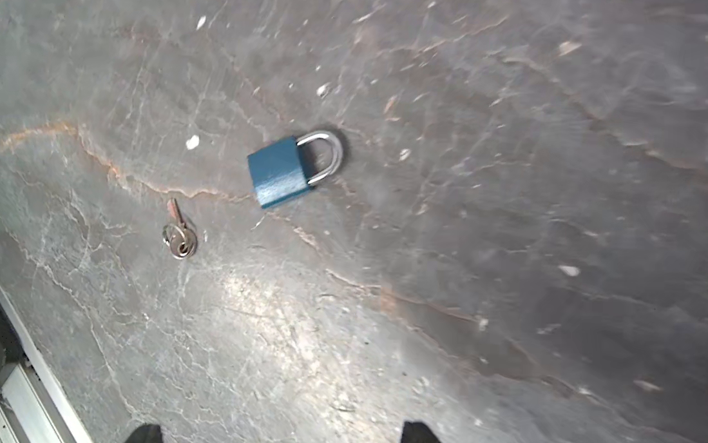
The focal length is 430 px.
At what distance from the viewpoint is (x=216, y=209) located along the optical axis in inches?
8.18

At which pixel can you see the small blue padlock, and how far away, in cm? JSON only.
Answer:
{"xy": [287, 169], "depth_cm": 18.8}

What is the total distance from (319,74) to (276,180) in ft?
0.166

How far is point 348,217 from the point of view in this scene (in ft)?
0.628

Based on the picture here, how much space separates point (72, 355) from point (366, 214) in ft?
0.606

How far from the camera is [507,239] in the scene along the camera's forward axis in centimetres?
17.6

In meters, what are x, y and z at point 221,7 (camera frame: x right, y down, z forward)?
(-0.069, -0.104, 0.213)

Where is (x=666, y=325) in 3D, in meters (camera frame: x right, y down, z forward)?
(0.101, 0.032, 0.164)

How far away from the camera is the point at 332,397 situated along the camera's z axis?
0.189 metres

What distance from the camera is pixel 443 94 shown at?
18.4 centimetres

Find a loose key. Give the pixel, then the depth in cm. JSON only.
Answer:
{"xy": [179, 235], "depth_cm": 21.1}

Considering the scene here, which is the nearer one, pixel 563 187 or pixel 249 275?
pixel 563 187

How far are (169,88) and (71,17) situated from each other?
0.093 meters

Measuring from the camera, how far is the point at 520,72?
17.8 cm

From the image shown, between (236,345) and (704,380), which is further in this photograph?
(236,345)

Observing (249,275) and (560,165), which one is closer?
(560,165)

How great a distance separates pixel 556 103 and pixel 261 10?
5.36 inches

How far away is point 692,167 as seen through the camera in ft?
0.538

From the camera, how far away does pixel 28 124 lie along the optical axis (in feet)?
0.801
